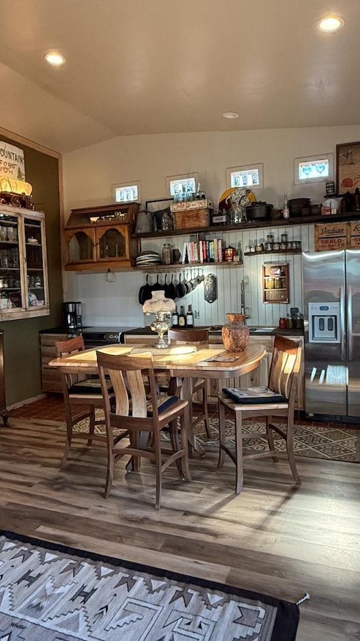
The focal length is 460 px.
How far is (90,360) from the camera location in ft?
10.2

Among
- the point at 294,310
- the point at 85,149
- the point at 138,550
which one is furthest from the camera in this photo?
the point at 85,149

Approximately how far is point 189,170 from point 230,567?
4413 mm

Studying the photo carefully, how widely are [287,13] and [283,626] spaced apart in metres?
3.09

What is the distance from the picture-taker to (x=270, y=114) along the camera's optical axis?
4.54 metres

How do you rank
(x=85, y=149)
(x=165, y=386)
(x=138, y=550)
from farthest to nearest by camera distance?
1. (x=85, y=149)
2. (x=165, y=386)
3. (x=138, y=550)

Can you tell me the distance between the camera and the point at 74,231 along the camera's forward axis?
5807 millimetres

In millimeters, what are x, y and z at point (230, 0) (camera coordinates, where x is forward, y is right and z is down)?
(2581, 286, -1821)

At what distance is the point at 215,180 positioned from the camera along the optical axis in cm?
541

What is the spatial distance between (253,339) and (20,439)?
2453mm

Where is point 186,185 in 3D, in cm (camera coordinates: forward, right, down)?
(551, 7, -162)

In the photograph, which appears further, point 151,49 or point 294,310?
point 294,310

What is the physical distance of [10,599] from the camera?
2007 mm

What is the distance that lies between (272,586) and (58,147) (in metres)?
5.42

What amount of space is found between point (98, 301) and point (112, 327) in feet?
1.60

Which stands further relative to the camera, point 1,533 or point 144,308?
point 144,308

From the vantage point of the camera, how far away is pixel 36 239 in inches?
209

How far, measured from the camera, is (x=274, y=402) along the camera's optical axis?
310 cm

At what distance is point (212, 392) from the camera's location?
16.4 feet

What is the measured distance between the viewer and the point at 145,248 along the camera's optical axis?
5725mm

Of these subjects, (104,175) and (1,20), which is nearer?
(1,20)

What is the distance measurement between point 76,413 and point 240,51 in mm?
3826

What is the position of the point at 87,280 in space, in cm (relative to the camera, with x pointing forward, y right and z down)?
(613, -124, -53)
